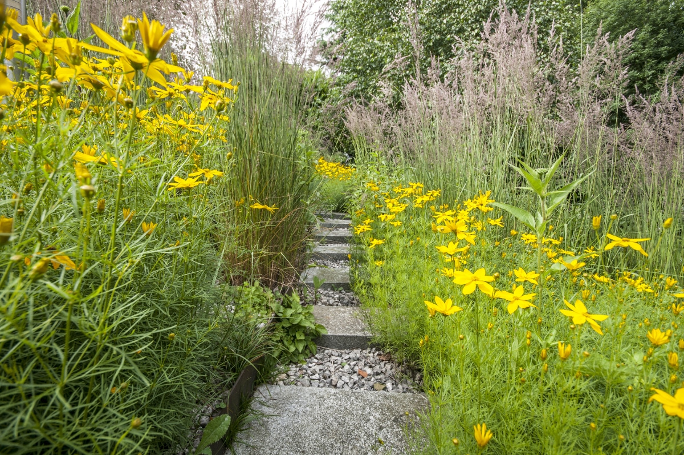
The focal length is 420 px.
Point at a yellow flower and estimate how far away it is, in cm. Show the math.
Pixel: (583, 315)
Edges: (563, 301), (602, 332)
Size in the image = √((602 - 563)² + (332 - 301)²) = 50 px
Physical size ≈ 4.5 cm
Depth = focal length × physical size / size in the image = 420 × 4.5 / 50 = 37.8 cm
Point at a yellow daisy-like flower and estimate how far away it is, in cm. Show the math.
Pixel: (153, 36)
Edges: (144, 13), (156, 57)
Size in the image = √((156 - 144)² + (57 - 13)²) = 46 px
Physical size ≈ 3.1 cm
Depth = focal length × physical size / size in the image = 420 × 3.1 / 46 = 28.3 cm
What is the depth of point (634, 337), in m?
0.519
